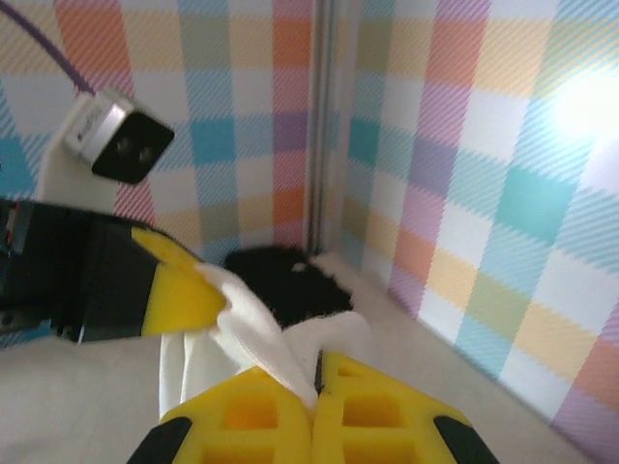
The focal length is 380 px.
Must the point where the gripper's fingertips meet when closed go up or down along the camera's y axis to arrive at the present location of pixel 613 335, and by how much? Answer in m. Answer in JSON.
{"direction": "down", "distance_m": 0.090}

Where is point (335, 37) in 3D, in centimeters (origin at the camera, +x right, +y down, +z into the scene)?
(5.9, -38.8, 74.6)

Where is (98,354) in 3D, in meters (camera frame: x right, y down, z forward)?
(-0.346, 0.202, 0.631)

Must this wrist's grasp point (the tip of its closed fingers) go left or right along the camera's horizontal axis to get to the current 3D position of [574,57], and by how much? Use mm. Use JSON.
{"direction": "right", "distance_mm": 305}

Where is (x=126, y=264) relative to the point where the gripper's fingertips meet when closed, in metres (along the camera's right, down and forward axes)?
(-0.085, -0.021, 0.084)

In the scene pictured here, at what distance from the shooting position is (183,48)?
24.99 inches

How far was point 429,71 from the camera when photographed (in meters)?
0.592

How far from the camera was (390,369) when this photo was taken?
2.046 ft

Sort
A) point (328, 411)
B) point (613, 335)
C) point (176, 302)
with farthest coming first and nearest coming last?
point (613, 335) > point (176, 302) > point (328, 411)

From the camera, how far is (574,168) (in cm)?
45.4

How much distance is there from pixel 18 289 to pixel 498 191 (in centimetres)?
55.9

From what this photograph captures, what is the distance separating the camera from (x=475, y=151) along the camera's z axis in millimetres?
558

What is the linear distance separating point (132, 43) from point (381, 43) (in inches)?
16.19

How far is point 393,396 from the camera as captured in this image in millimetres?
70

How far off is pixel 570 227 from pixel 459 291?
211 millimetres

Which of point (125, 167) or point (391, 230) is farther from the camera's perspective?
point (391, 230)

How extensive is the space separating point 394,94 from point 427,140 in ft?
0.358

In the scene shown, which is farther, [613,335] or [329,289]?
[329,289]

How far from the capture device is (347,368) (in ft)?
0.267

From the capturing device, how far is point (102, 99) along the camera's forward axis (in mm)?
185

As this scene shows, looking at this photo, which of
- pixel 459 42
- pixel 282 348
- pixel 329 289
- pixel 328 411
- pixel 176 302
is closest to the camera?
pixel 328 411

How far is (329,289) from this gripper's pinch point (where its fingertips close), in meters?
0.659

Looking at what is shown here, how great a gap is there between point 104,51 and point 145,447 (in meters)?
0.668

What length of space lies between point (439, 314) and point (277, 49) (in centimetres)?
58.4

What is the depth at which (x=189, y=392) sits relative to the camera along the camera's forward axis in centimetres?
18.0

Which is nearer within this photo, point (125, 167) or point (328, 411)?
point (328, 411)

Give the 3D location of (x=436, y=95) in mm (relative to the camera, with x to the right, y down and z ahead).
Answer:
(206, -216, 592)
